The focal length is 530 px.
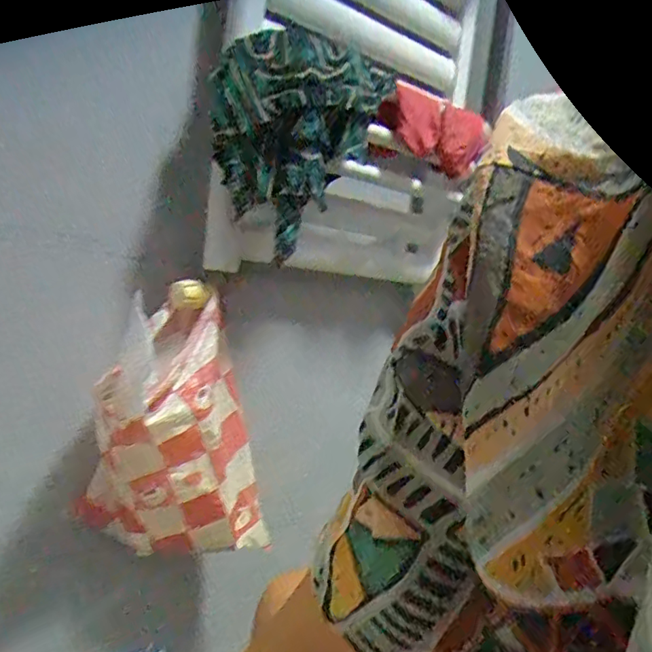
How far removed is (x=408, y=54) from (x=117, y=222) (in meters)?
0.55

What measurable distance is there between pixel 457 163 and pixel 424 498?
0.65 metres

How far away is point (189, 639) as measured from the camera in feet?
2.61

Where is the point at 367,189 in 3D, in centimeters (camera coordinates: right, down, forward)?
(6.5, -21.1, 82.2)

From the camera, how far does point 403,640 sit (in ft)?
0.79

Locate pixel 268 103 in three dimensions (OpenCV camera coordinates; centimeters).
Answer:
(-6.5, -25.3, 60.4)

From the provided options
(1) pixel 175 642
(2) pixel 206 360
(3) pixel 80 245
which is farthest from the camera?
(1) pixel 175 642

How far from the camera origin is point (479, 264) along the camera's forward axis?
0.21 metres

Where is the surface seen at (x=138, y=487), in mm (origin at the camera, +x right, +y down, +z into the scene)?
(-219, 188, 618)

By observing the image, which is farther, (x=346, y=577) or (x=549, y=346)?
(x=346, y=577)

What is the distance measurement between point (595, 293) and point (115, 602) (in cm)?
82.1

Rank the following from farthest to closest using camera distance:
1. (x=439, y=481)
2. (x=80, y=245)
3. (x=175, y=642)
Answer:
1. (x=175, y=642)
2. (x=80, y=245)
3. (x=439, y=481)

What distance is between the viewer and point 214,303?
66.9 cm

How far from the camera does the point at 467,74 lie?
932 millimetres

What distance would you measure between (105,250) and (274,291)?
25.4 cm

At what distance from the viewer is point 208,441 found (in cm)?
63.1

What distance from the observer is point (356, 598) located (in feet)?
0.82

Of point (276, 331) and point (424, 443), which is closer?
point (424, 443)

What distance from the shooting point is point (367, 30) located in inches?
30.50

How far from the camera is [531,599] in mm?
211

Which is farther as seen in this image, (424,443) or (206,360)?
(206,360)

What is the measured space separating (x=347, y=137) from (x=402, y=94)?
0.14 m

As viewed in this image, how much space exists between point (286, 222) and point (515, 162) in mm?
432
